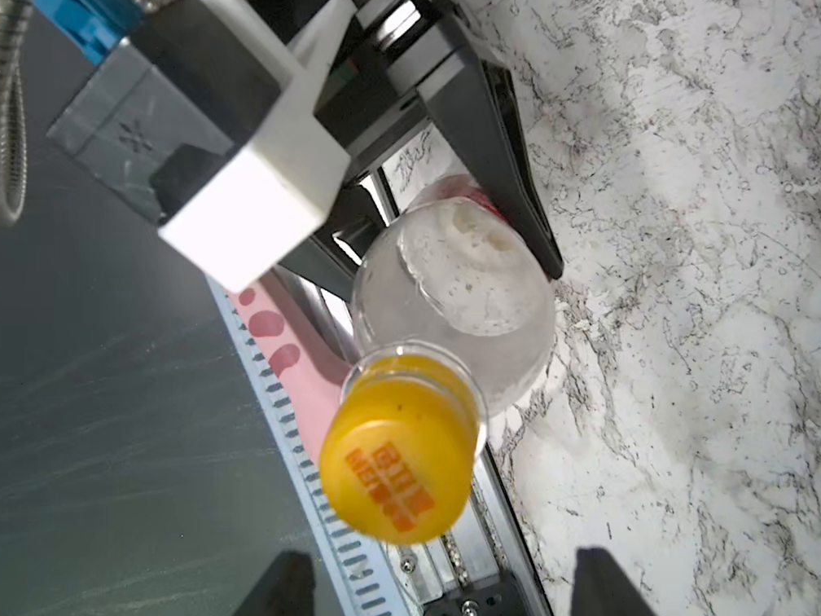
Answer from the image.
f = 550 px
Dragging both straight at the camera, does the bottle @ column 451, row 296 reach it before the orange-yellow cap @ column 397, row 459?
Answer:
No.
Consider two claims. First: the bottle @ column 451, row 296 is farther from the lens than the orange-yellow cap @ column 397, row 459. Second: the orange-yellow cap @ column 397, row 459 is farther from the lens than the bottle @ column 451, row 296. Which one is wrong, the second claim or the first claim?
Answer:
The second claim.
